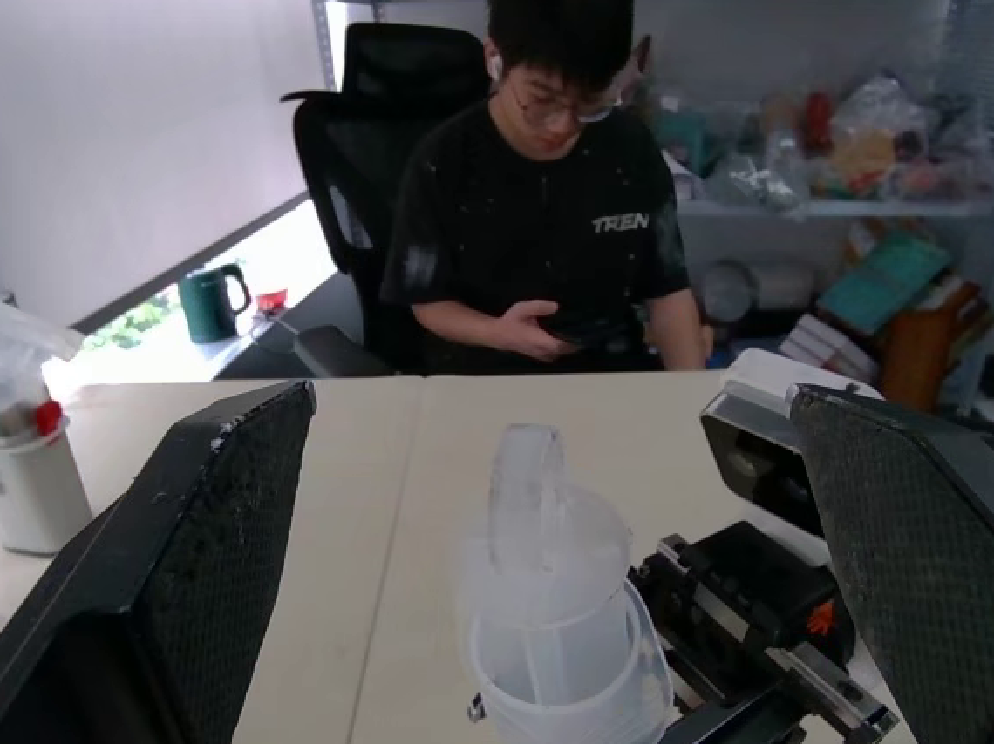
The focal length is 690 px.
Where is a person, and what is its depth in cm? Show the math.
Location: (544, 215)
Endpoints: (400, 198), (656, 144)
Apparent size = √((656 − 400)² + (198 − 144)²) = 262 px
Actual size ≈ 40.1 cm
Depth = focal length × actual size / apparent size = 690 × 40.1 / 262 = 105.6 cm
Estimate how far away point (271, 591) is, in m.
0.083
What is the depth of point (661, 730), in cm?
16.8
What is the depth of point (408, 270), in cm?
104.0
